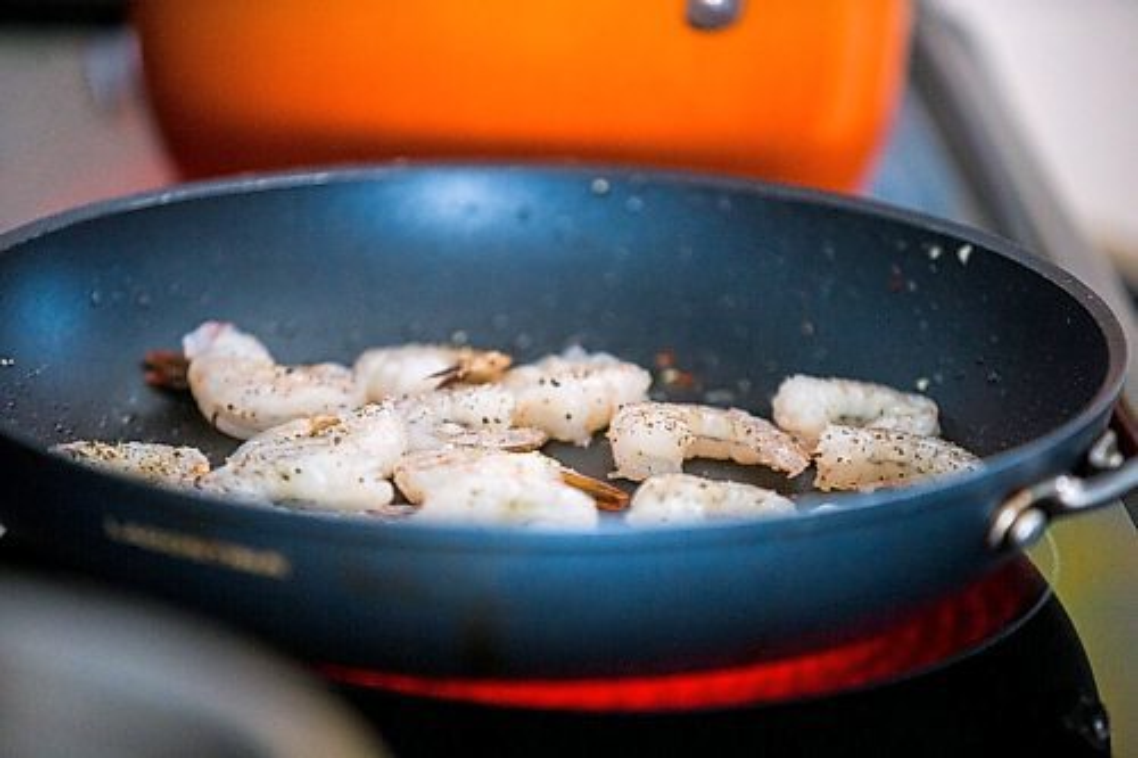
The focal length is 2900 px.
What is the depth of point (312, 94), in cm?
92.8
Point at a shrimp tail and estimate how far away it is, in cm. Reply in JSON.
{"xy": [597, 490], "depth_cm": 77.5}
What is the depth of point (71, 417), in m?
0.832
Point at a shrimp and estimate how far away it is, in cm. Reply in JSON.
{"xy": [319, 460], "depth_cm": 76.2}
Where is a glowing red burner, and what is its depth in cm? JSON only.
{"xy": [759, 677], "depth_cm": 71.1}
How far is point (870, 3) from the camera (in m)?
0.928
